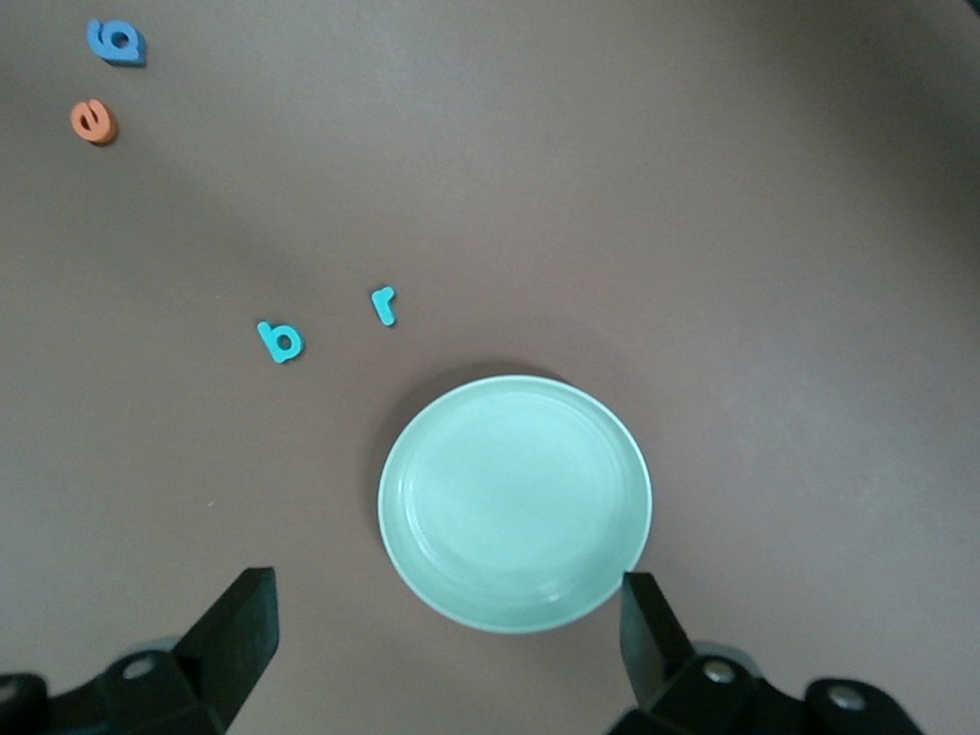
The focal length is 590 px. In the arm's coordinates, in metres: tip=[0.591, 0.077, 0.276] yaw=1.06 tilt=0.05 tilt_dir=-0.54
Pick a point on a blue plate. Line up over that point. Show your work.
Blue plate: at (515, 501)
Spot straight below the gripper: (475, 393)
Offset right in the picture ≈ 0.028 m
Offset up in the picture ≈ -0.089 m
Picture right, in the arm's axes = (cos(yaw), sin(yaw)) = (cos(1.06), sin(1.06)) = (0.489, 0.872)
Picture up, in the arm's axes = (-sin(yaw), cos(yaw)) = (-0.872, 0.489)
Move = offset right × picture right + offset up × picture up = 0.028 × (0.489, 0.872) + (-0.089) × (-0.872, 0.489) = (0.091, -0.019) m
Target = tip + move = (0.591, 0.077) + (0.091, -0.019) = (0.682, 0.058) m
Distance to move = √(0.091² + (-0.019)²) = 0.093 m
Lined up before moving (within 0.02 m)? 0.093 ≥ 0.02, so no
